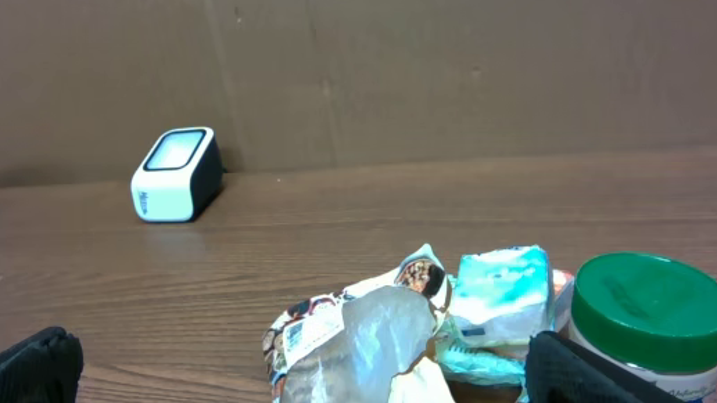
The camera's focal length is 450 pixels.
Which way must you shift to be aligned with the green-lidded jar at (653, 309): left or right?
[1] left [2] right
[2]

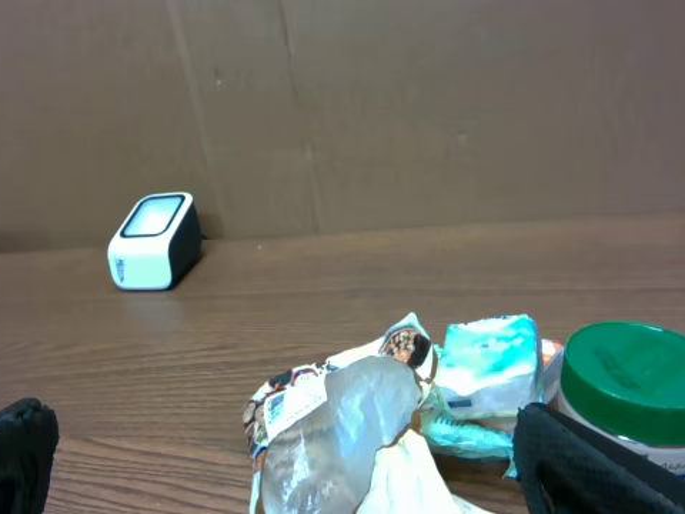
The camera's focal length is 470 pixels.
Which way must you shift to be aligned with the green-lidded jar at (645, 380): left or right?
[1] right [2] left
[1]

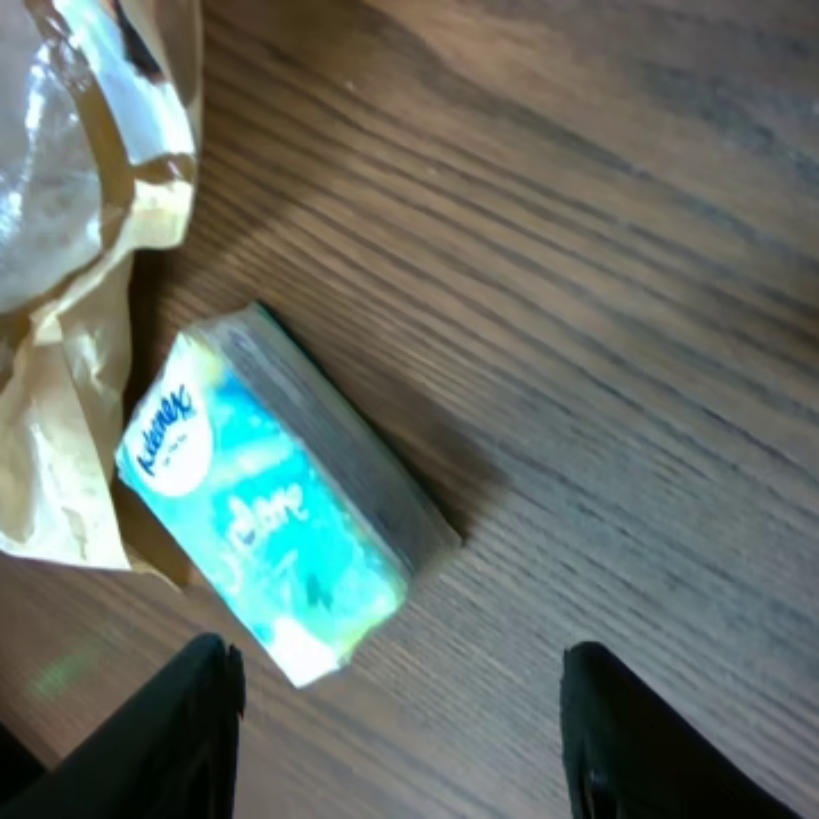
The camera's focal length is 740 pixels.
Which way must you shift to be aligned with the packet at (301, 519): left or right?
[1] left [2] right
[1]

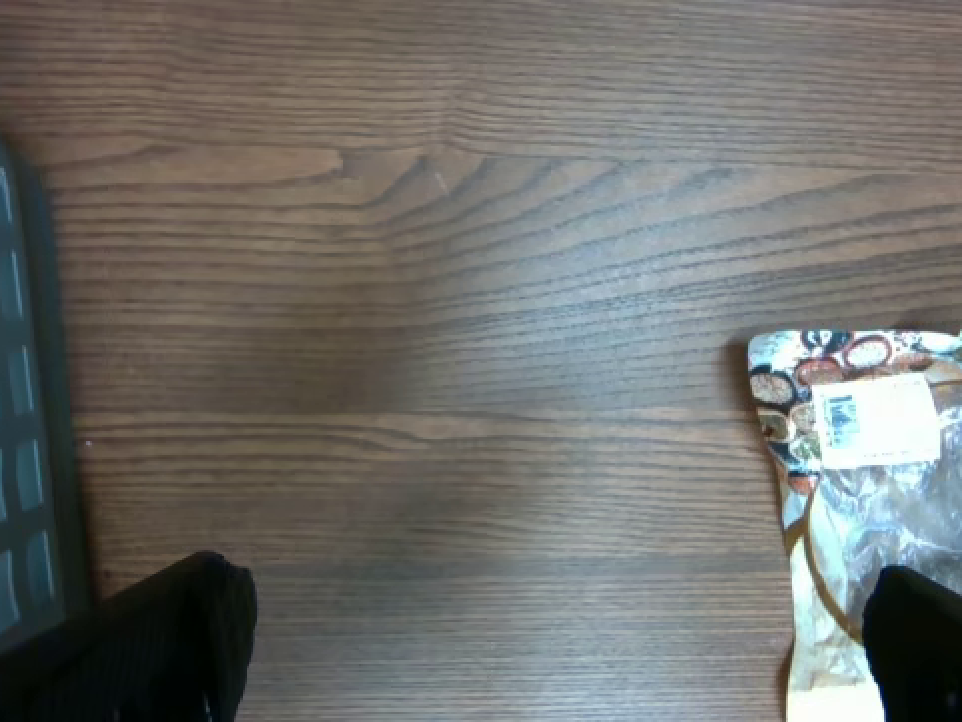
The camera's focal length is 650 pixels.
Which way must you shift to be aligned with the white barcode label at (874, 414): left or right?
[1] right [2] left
[1]

